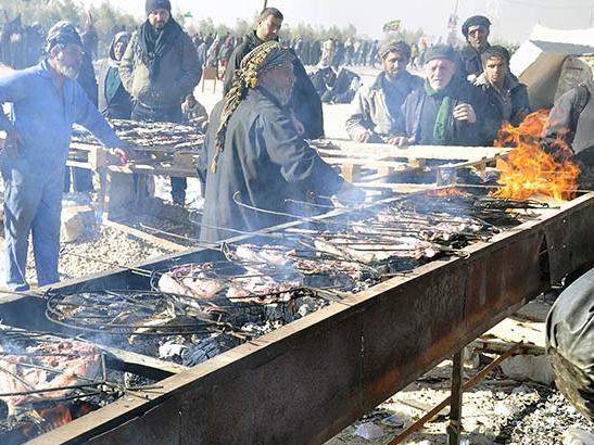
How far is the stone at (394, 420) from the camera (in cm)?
529.7
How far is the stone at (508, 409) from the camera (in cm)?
540.6
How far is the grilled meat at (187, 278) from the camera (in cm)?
361.3
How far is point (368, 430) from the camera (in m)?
5.129
